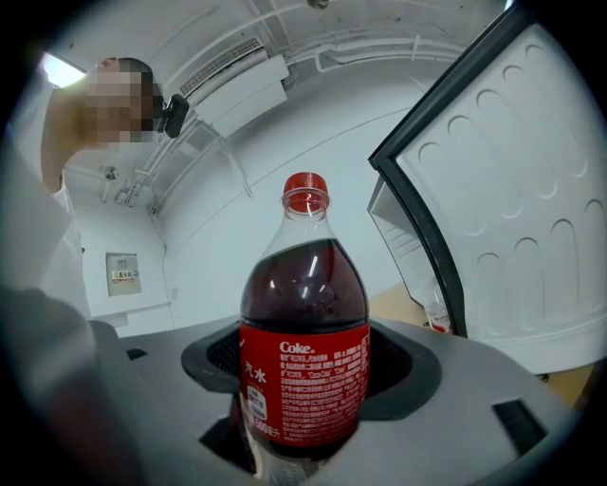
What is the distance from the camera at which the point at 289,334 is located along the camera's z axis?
2.44 inches

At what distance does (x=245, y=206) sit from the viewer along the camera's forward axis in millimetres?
1411

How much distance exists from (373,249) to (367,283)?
267 millimetres

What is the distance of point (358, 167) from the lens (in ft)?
3.781

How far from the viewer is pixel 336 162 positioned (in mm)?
1212

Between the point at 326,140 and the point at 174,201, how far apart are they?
2.469 metres

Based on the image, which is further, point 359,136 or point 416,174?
point 359,136

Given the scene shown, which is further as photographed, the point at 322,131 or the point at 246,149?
the point at 246,149

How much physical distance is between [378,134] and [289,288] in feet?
5.546

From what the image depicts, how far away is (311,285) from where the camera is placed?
2.78 inches

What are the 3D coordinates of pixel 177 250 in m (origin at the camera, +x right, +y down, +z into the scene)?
(-1.830, 0.101, 1.654)

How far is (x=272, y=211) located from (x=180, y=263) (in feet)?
5.146

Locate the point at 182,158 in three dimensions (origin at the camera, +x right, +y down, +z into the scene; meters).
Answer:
(-1.878, -1.284, 1.600)

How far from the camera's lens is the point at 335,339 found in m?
0.063

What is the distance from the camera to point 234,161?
1451mm

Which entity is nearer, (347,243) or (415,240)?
(415,240)

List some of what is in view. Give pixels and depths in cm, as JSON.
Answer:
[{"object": "bottle", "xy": [304, 332], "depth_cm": 6.2}]

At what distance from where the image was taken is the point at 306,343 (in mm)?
60
